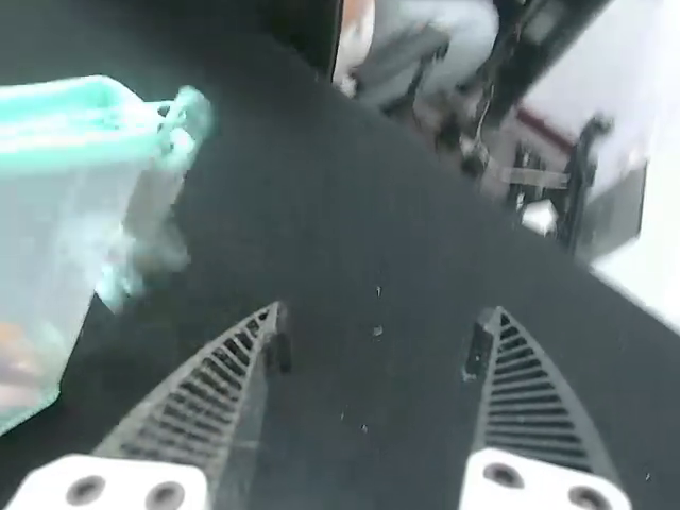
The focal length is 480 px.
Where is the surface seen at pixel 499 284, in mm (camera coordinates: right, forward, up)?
(146, 426, -32)

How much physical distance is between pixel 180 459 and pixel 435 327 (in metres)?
0.33

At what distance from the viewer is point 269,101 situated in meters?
0.44

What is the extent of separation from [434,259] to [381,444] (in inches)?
6.29

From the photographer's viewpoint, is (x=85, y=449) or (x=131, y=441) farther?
(x=85, y=449)

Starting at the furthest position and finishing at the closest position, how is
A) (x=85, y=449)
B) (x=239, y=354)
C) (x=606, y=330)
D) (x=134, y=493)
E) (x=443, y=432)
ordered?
(x=606, y=330) > (x=443, y=432) > (x=85, y=449) > (x=239, y=354) > (x=134, y=493)

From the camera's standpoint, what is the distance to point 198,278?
34.3cm

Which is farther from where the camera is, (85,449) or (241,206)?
(241,206)

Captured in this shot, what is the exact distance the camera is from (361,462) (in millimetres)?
320

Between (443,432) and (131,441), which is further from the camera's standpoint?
(443,432)

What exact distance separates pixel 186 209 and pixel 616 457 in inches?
15.22

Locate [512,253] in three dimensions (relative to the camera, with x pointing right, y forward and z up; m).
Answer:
(0.165, 0.447, -0.006)

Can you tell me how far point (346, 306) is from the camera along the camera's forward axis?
0.37 metres

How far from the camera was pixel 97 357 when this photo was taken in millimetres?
300

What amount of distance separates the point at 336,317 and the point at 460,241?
0.475 ft

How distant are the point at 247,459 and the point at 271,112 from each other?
0.38m

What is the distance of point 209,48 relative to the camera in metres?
0.45

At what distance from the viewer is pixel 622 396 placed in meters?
0.41

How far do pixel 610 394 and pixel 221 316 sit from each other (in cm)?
32.7

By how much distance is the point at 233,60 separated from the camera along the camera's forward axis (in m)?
0.45

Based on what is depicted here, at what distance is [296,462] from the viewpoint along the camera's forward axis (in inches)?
12.12

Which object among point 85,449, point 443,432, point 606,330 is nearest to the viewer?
point 85,449

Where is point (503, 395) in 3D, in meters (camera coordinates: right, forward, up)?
(0.034, 0.096, -0.030)
